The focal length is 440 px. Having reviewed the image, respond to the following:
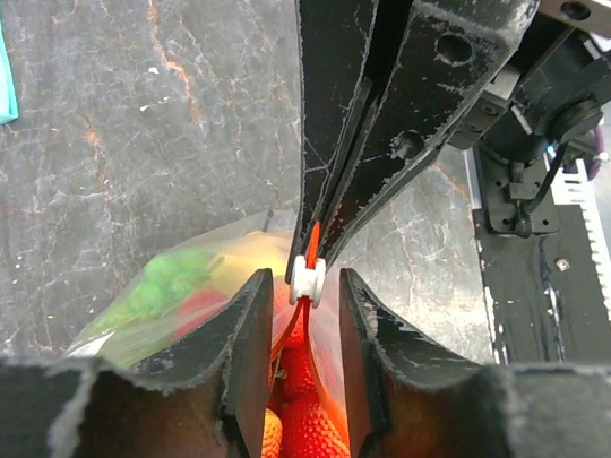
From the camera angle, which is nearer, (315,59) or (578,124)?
(315,59)

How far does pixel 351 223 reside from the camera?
0.466ft

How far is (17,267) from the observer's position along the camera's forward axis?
1.239 feet

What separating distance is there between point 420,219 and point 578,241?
155 mm

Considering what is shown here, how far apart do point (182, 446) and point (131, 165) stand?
402 mm

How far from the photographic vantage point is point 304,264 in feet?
0.492

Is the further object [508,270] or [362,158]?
[508,270]

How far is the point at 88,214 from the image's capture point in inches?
15.68

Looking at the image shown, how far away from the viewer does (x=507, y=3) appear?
0.269ft

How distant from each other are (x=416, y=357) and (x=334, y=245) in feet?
0.247

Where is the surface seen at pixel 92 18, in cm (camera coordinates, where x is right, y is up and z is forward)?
(-23.2, 22.9, 47.3)

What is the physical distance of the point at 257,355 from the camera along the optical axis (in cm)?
10.0

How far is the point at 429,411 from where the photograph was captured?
0.046 meters

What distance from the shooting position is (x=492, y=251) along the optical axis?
411 mm

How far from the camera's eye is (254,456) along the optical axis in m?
0.094

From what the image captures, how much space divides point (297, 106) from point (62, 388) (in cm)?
44.2

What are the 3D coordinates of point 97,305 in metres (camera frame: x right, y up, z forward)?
(-0.174, -0.064, 0.371)

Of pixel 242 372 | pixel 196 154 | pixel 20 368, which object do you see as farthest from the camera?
pixel 196 154

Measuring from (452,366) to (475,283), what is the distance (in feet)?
1.169

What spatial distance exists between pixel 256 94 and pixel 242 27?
3.56 inches

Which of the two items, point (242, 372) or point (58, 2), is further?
point (58, 2)

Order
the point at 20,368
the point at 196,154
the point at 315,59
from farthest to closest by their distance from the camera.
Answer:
the point at 196,154
the point at 315,59
the point at 20,368

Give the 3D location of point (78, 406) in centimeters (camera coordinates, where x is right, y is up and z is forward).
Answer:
(-1.6, -1.3, 3.2)
